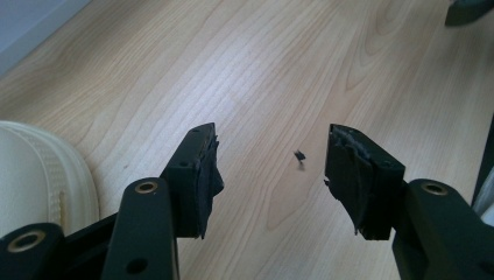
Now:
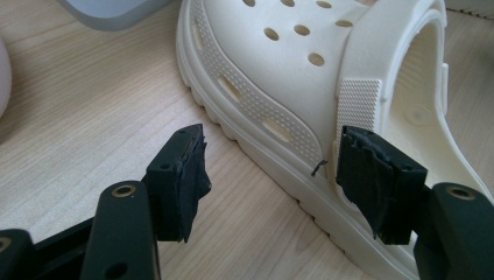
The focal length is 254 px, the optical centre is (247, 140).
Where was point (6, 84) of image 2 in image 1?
out of view
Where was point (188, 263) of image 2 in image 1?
out of view
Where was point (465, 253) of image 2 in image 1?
on the gripper
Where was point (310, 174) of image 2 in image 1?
moved
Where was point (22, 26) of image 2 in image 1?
out of view
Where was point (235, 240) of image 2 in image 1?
out of view
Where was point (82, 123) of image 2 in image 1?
out of view
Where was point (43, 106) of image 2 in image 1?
out of view
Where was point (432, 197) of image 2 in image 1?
on the gripper
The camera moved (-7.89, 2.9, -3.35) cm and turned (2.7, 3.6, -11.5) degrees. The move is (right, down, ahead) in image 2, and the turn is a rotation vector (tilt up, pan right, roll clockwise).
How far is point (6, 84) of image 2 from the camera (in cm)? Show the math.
Same point in image 1: out of view, so can't triangulate
Estimated depth ≈ 13.2 cm
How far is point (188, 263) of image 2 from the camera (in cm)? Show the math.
Same point in image 1: out of view, so can't triangulate
Estimated depth ≈ 14.3 cm
